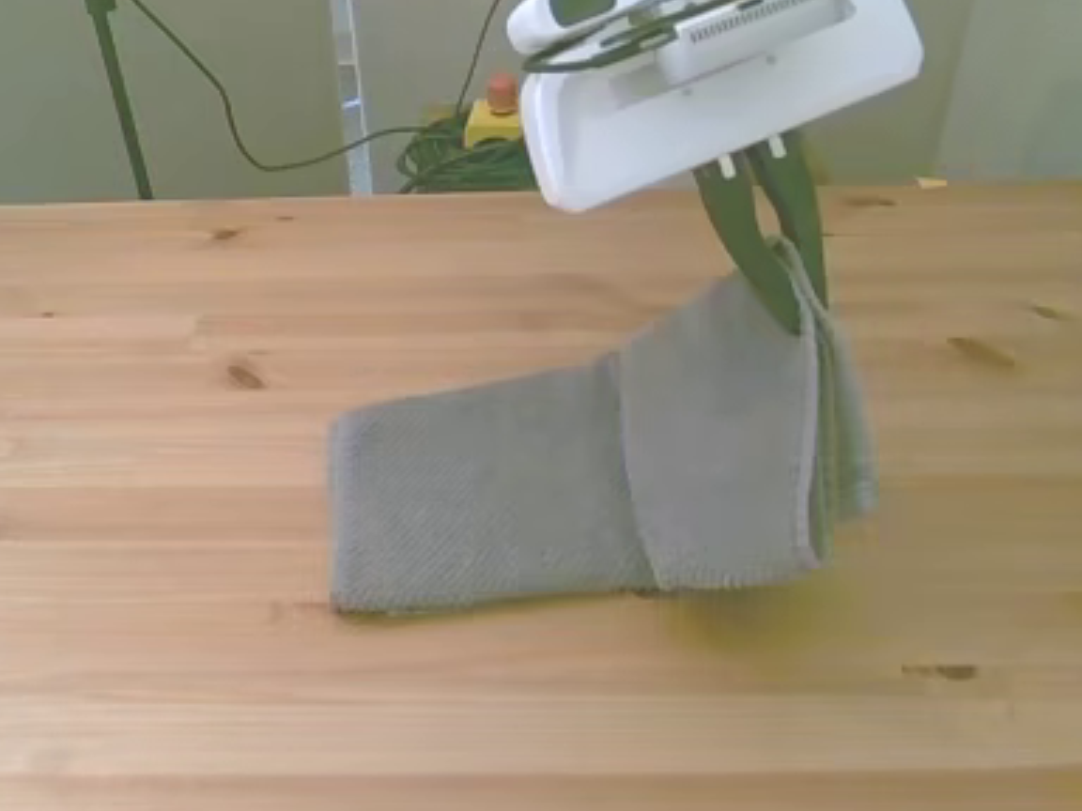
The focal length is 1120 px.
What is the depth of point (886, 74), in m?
0.546
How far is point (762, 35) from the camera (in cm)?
53.9
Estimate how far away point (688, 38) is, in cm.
53.5
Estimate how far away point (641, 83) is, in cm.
53.4
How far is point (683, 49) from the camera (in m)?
0.535
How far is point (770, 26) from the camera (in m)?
0.539
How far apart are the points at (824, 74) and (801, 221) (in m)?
0.072
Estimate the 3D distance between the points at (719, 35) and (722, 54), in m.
0.009
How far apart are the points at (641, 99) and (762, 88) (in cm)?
6.0
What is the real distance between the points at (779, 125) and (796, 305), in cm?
9.0
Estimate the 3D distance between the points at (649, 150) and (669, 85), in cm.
3.2
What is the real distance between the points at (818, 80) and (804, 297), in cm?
10.7
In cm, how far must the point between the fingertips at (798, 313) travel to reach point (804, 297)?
1.1
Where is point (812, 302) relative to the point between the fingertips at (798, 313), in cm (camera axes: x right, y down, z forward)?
0.4, -0.6, -1.1
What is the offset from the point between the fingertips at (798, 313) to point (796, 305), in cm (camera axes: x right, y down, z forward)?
-0.5, -0.5, -1.2
